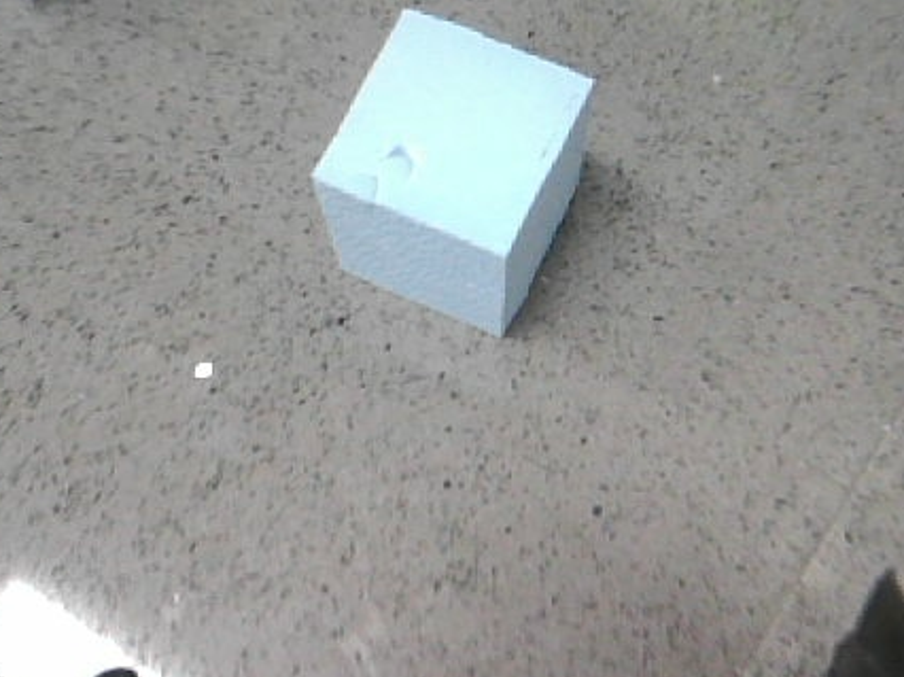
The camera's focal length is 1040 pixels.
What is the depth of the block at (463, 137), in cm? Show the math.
True size ≈ 8.1 cm
Endpoints: (395, 292), (504, 46)
Apparent size = √((504 − 395)² + (292 − 46)²) = 269 px
Distance from the camera = focal length × true size ÷ apparent size = 1040 × 8.1 ÷ 269 = 31.3 cm
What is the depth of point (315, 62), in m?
0.367
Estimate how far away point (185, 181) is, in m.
0.354
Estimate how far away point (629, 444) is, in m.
0.328
